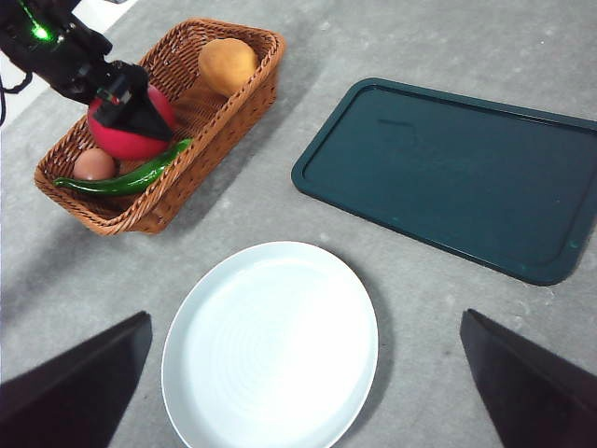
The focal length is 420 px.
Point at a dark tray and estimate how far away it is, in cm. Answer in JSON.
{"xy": [488, 181], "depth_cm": 37.0}
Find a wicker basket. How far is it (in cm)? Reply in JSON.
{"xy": [216, 121], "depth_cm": 43.3}
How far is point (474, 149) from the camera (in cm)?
39.1
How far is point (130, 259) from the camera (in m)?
0.456
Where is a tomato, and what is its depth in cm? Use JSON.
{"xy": [123, 145], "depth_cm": 45.9}
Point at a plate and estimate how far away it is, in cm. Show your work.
Pixel: (270, 359)
Edges: (165, 344), (377, 344)
Span in pixels = 377 − 165 = 212 px
Real span ≈ 18.3 cm
Depth = focal length × real span / span in pixels = 420 × 18.3 / 212 = 36.3 cm
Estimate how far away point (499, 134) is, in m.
0.392
